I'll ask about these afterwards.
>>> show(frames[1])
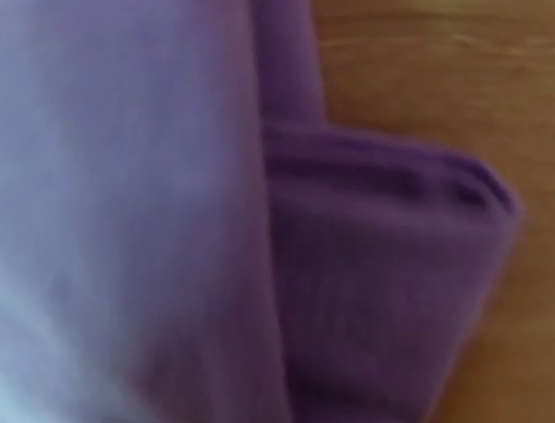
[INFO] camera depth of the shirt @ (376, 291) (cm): 7.3
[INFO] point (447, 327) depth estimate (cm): 7.4
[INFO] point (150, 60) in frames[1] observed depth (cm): 6.5
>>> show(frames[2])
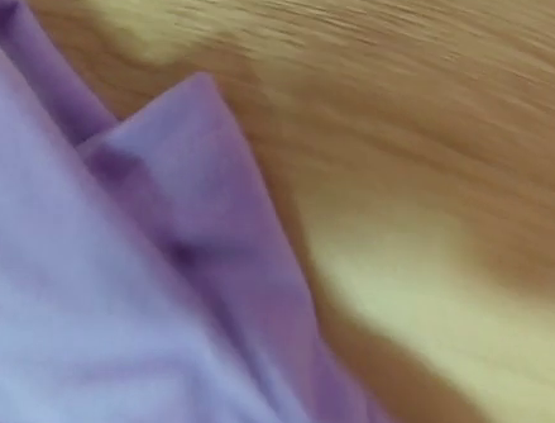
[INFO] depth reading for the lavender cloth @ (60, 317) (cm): 14.6
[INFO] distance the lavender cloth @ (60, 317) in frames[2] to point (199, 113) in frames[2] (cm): 7.6
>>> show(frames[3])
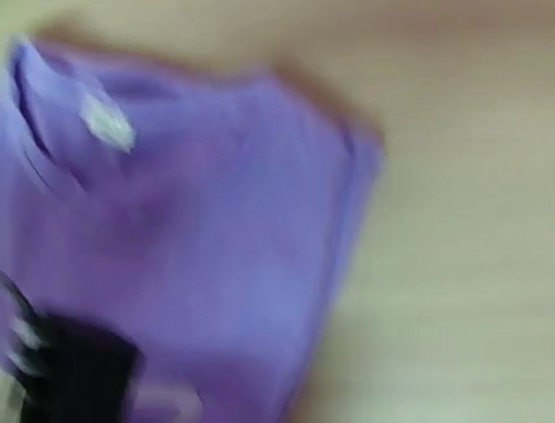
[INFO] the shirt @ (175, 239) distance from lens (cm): 28.8
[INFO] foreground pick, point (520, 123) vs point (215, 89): point (520, 123)
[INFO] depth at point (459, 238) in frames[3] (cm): 24.4
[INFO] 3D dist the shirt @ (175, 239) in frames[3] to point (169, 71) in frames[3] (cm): 9.7
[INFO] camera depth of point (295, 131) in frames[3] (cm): 27.2
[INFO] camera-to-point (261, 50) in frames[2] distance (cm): 11.6
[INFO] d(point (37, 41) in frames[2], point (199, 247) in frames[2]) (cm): 7.1
